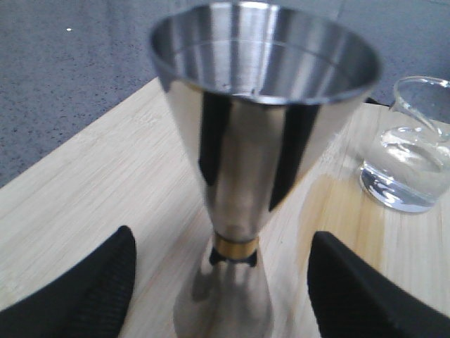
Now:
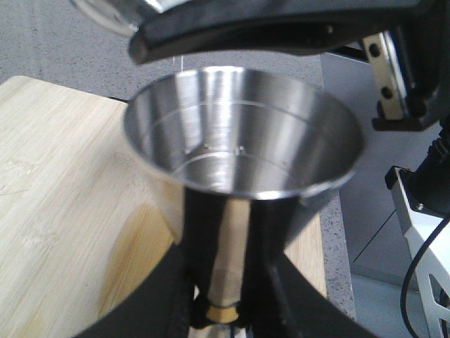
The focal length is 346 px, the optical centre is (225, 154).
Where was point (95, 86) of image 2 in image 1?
hidden
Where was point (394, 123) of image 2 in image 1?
moved
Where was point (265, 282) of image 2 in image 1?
on the gripper
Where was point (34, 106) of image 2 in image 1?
hidden
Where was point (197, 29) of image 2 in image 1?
moved
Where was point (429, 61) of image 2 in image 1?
out of view
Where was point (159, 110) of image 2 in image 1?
moved
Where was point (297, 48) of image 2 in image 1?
moved
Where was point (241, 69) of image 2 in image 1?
moved
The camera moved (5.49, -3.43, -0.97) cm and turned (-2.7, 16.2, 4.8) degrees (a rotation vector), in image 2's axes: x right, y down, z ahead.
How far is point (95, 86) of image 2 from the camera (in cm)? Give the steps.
In image 1: hidden, so can't triangulate
Estimated depth ≈ 35.3 cm
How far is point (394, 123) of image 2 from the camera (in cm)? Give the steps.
In image 1: it moved, so can't triangulate
Estimated depth ≈ 11.9 cm
